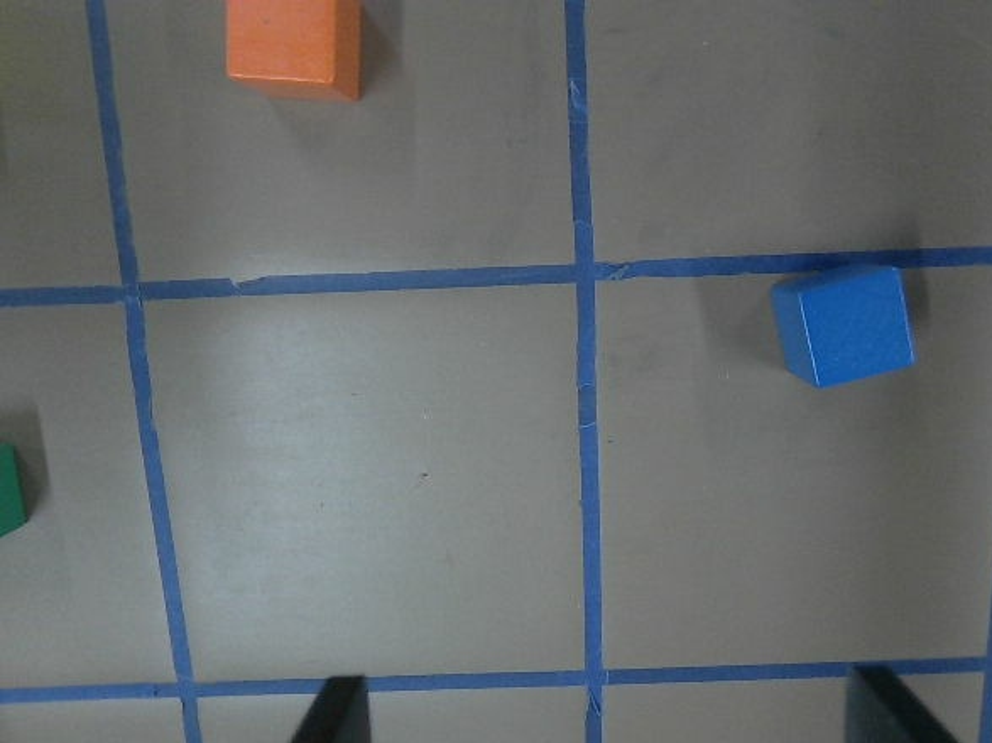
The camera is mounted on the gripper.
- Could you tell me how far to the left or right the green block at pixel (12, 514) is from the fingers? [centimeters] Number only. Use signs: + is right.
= -31.0
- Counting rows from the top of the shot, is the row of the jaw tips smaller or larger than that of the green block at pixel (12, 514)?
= larger
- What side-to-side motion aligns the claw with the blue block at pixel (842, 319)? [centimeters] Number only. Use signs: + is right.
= +12.8
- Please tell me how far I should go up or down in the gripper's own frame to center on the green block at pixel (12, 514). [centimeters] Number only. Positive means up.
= -3.4
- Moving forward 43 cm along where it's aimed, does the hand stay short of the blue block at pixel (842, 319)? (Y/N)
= N
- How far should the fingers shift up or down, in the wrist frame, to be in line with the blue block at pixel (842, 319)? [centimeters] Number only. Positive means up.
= +7.4
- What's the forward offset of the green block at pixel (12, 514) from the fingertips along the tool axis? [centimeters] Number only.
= 27.4
